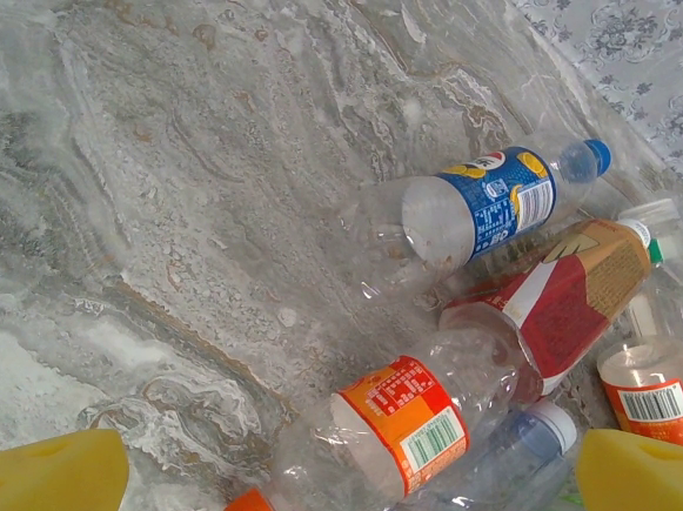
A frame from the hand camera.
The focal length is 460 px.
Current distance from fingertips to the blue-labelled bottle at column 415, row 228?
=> Estimated at 15.2 centimetres.
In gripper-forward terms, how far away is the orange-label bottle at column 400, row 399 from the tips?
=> 10.2 centimetres.
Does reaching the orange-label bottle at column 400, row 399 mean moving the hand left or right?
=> My answer: right.
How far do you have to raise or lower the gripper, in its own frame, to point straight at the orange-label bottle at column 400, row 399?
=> You'd move 7.1 centimetres down.
